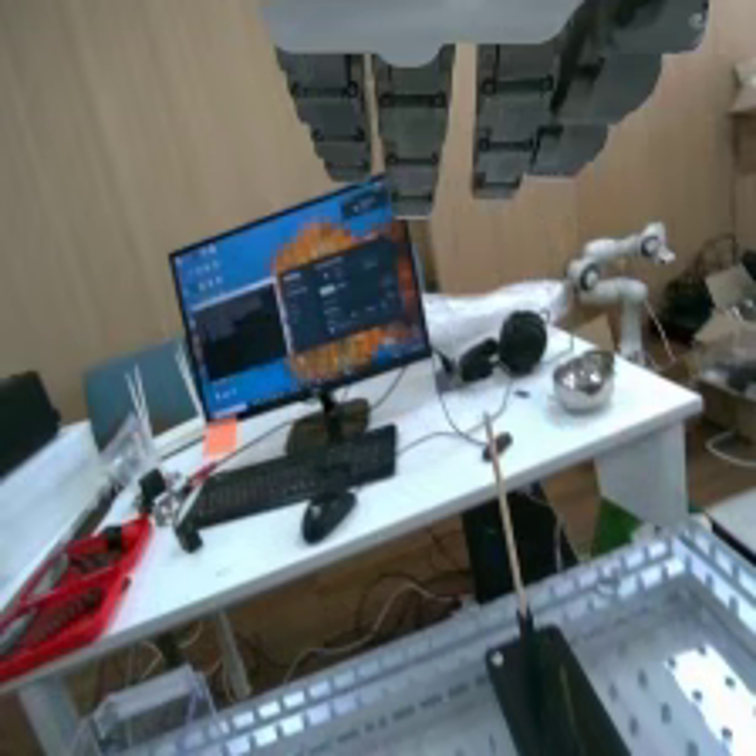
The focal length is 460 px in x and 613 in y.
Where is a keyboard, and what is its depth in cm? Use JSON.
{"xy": [369, 457], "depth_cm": 91.2}
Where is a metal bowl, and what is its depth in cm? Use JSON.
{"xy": [585, 383], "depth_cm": 83.7}
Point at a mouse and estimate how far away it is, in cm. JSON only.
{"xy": [325, 514], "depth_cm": 76.6}
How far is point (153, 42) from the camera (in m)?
2.46
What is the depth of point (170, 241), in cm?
265.4
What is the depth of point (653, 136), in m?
2.77
